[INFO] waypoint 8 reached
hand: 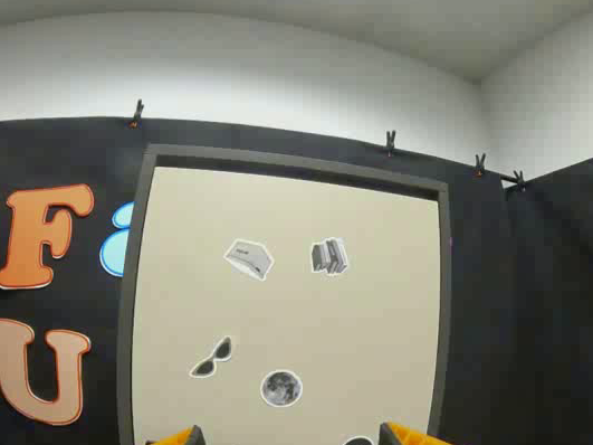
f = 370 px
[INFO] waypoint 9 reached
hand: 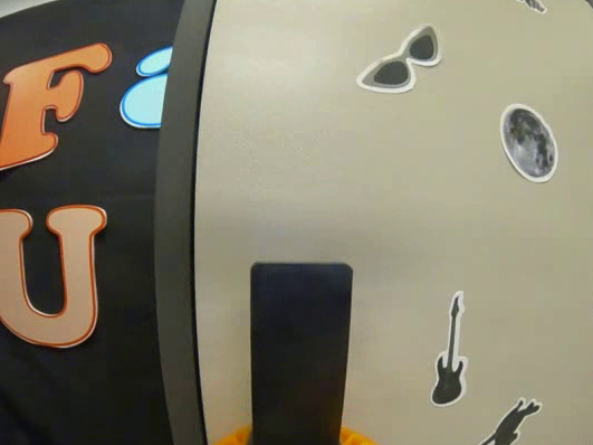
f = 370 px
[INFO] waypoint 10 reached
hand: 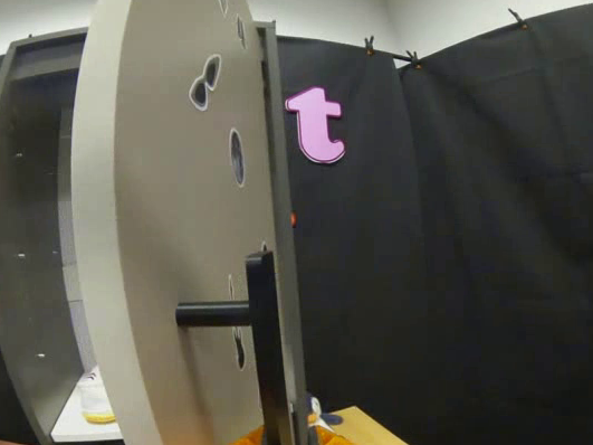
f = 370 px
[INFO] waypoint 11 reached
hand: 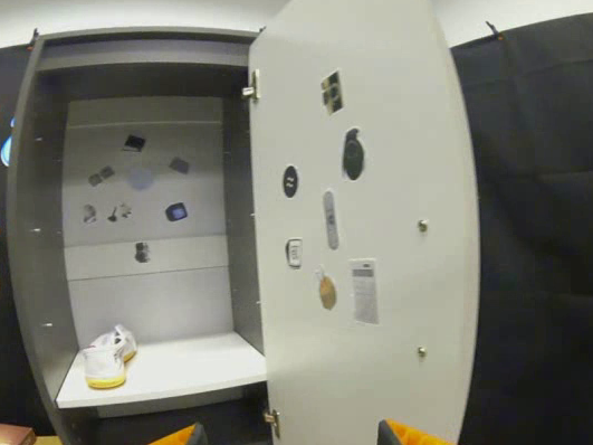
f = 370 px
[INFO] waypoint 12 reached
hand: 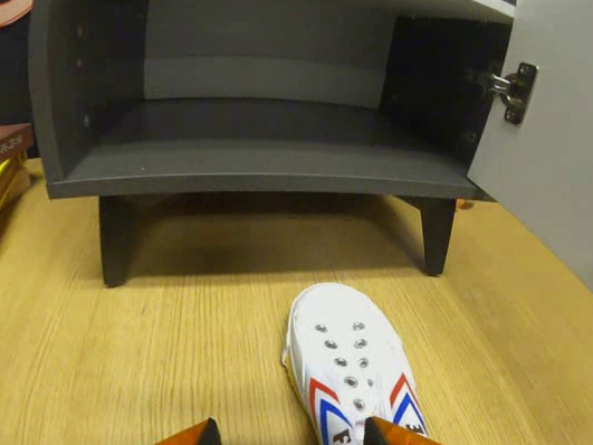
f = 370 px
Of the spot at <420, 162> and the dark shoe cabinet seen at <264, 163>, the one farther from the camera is the spot at <420, 162>.
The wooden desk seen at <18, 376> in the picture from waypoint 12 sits 0.189 m from the camera.
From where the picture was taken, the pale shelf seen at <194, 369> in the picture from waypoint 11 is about 0.519 m away.
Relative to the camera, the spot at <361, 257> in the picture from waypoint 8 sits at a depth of 0.405 m.
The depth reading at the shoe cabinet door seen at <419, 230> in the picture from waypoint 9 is 0.148 m.
